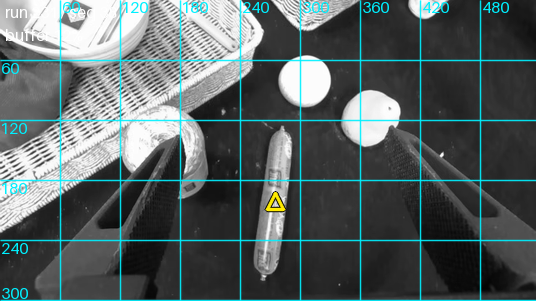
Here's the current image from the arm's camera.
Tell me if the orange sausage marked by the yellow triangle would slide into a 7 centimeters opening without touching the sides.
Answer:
yes
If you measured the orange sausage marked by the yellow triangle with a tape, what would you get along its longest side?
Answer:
17.5 centimeters
